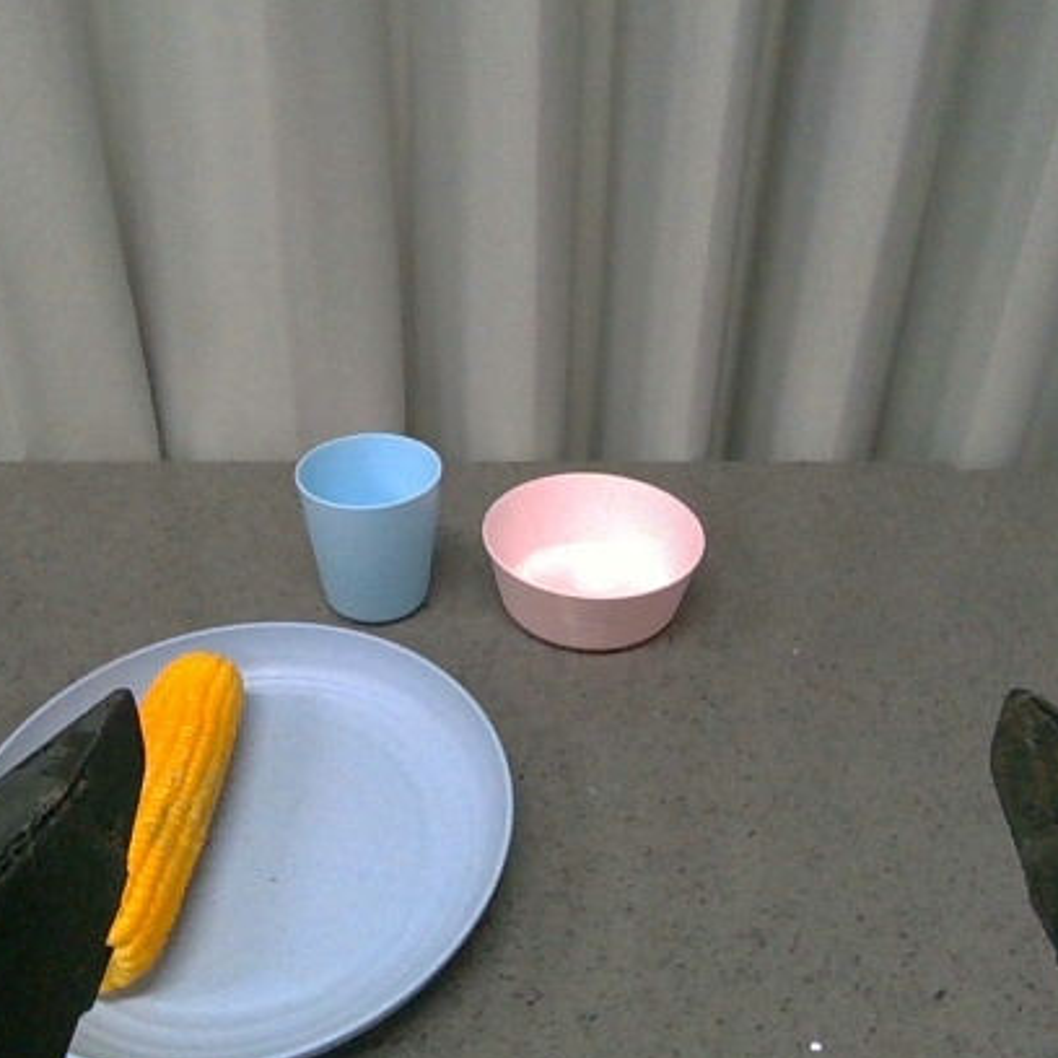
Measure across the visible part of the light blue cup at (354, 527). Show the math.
True span ≈ 6.6 cm
Edges: (307, 527), (434, 527)
Apparent span = 434 − 307 = 127 px
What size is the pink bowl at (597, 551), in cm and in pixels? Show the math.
True span ≈ 11.2 cm
Edges: (493, 561), (698, 561)
Apparent span = 698 − 493 = 205 px
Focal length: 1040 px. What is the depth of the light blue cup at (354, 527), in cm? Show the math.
Depth = focal length × true span / apparent span = 1040 × 6.6 / 127 = 54.0 cm
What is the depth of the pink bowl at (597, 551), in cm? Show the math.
Depth = focal length × true span / apparent span = 1040 × 11.2 / 205 = 56.8 cm
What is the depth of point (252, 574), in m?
0.602
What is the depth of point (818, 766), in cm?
46.6
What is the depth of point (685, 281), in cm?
66.0
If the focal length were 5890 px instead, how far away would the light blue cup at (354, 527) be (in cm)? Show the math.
Depth = focal length × true span / apparent span = 5890 × 6.6 / 127 = 306.1 cm
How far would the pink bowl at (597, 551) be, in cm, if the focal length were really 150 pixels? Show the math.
Depth = focal length × true span / apparent span = 150 × 11.2 / 205 = 8.2 cm
